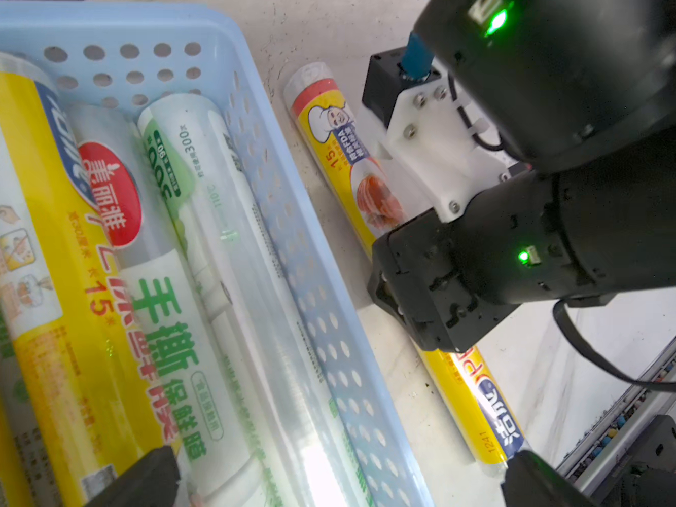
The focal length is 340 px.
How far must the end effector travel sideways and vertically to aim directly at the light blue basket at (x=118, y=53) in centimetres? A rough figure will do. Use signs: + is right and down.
(-11, -10)

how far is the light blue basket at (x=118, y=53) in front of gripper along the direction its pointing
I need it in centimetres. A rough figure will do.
13

